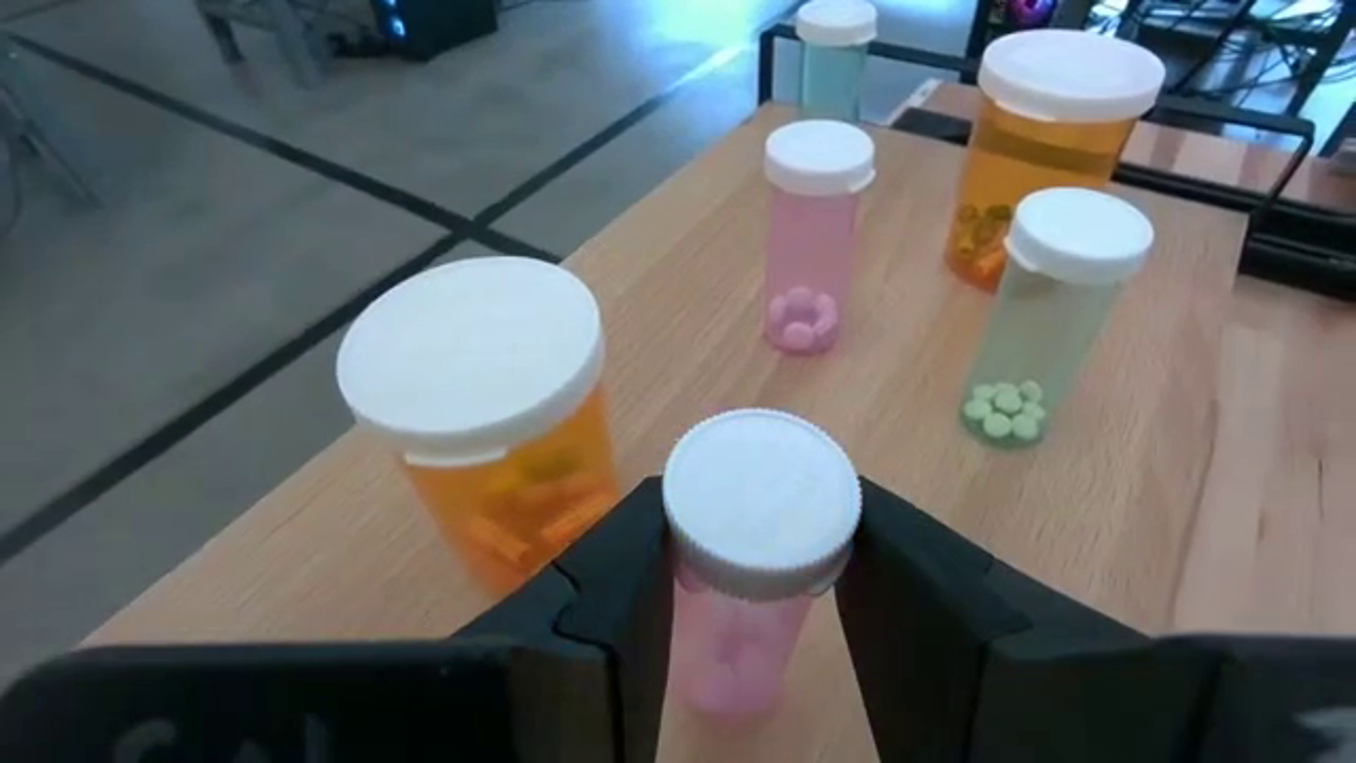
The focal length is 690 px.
In the robot's view, is the pink bottle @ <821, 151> narrower than 0.01 m?
=> no
with the white cap @ <759, 475> as reference, is the pink bottle up or down in the image
=> up
Is the white cap @ <759, 475> narrow enough to be grasped by fingers that can open only to 0.04 m?
=> yes
To get to the pink bottle, which way along the depth axis does the white cap @ <759, 475> move, closer to the camera or farther from it?
=> farther
